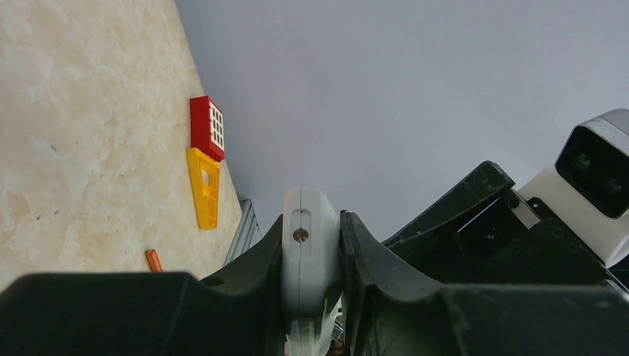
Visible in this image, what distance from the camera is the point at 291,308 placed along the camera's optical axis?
0.10m

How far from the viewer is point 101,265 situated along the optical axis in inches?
11.65

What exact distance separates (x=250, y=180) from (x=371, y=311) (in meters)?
0.71

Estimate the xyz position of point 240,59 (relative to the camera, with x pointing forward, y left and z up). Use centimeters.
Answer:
(64.4, 15.9, 23.9)

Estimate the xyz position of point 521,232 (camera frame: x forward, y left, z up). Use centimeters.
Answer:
(18.7, -11.9, -3.2)

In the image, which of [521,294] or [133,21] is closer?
[521,294]

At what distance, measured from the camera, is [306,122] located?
27.66 inches

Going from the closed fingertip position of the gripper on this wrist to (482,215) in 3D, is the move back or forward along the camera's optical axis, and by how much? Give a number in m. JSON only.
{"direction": "forward", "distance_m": 0.059}

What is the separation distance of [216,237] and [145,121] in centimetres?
24.4

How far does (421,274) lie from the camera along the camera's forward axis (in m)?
0.09

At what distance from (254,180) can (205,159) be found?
9.26 inches

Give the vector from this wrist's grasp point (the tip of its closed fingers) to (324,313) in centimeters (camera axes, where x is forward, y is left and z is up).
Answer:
(-4.6, -0.2, -2.4)

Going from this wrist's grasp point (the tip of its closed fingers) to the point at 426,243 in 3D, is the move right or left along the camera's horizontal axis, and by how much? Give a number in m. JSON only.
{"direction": "right", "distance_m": 0.067}

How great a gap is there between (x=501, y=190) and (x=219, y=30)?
1.975ft

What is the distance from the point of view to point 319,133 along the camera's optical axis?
71.3 centimetres

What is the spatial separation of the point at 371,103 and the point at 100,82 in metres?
0.49

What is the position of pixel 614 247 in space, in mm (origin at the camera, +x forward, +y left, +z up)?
(163, -151, -36)

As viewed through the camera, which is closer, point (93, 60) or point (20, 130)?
point (20, 130)

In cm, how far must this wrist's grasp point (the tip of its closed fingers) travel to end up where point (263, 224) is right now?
69.3

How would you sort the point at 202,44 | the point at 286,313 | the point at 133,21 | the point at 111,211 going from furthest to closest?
1. the point at 202,44
2. the point at 133,21
3. the point at 111,211
4. the point at 286,313

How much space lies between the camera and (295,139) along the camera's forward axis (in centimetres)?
71.8

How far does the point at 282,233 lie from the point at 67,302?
84mm

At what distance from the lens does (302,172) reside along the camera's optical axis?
2.476ft

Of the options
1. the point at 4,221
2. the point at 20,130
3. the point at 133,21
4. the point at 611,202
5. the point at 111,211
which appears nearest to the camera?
the point at 611,202

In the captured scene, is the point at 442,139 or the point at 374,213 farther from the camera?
the point at 374,213

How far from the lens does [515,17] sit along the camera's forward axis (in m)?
0.61

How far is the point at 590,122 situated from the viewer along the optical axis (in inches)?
6.38
